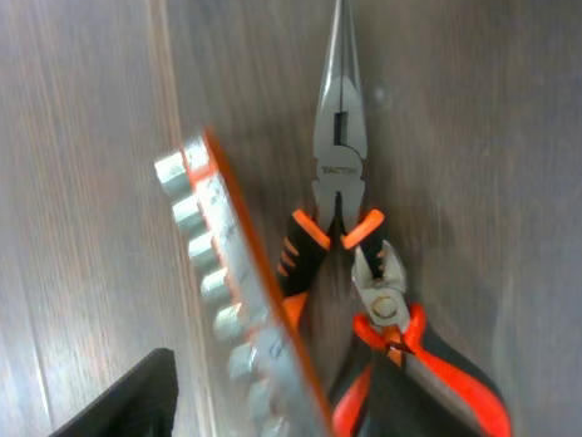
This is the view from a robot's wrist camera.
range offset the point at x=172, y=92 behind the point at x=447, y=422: 9.6 cm
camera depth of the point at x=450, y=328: 17.1 cm
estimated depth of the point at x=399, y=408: 7.0 cm
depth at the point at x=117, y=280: 17.2 cm
